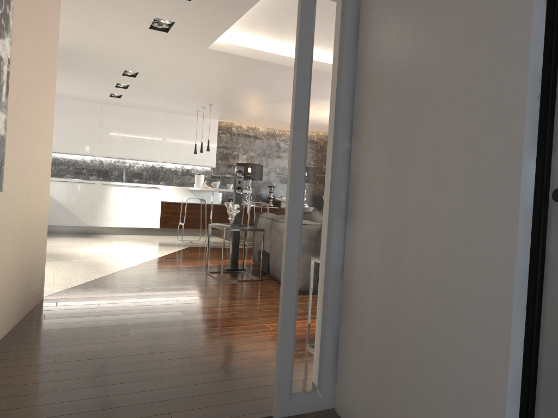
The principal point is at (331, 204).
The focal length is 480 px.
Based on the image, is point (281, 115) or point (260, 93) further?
point (281, 115)

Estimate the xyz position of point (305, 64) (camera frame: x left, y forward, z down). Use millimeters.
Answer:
(107, 2002, -584)

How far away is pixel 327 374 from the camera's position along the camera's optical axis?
211 centimetres

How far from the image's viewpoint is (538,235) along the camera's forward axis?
1.08 meters

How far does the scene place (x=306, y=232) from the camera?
6.73ft

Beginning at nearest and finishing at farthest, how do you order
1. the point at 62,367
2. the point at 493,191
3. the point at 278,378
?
1. the point at 493,191
2. the point at 278,378
3. the point at 62,367

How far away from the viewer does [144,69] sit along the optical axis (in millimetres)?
6392

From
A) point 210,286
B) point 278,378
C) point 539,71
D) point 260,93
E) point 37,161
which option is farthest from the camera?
point 260,93

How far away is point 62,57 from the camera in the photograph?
6.05m

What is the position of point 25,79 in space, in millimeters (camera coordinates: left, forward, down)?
(1880, 2942, -765)

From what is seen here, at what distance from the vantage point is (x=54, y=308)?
3.52 meters

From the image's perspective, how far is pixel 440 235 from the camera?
1395mm

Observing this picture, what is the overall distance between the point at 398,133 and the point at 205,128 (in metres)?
9.11

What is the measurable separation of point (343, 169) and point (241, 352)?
136 centimetres

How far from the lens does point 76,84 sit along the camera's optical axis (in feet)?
25.0

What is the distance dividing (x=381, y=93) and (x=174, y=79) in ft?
18.8

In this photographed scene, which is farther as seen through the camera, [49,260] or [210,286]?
[49,260]

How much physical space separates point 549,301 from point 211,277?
454 cm

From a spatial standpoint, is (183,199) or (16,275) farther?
(183,199)

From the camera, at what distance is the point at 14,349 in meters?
2.61

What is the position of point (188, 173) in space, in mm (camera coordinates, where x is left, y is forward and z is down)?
(3098, 10395, -659)

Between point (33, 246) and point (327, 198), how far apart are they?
98.2 inches

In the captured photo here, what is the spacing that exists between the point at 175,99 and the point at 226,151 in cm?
255
